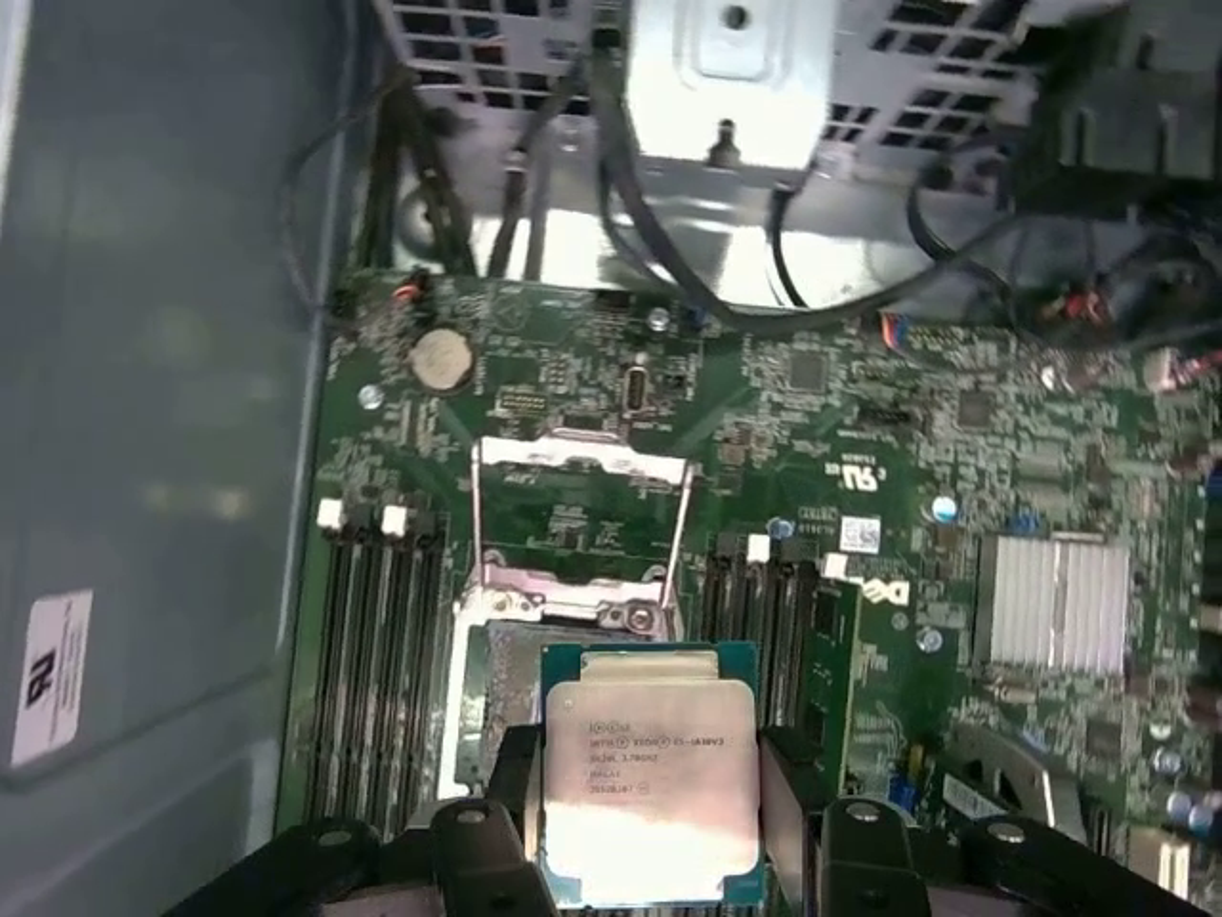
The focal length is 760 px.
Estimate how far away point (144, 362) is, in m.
0.163
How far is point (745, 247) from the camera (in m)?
0.272
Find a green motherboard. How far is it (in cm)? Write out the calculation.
Position in the image: (617, 444)
Opposite edges: (306, 548), (1196, 594)
Span in the image = sqrt((1196 - 306)^2 + (594 - 548)^2) = 891 px
Actual span ≈ 30.0 cm
Depth = focal length * actual span / span in the image = 760 * 30.0 / 891 = 25.6 cm
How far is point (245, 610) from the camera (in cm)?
22.0
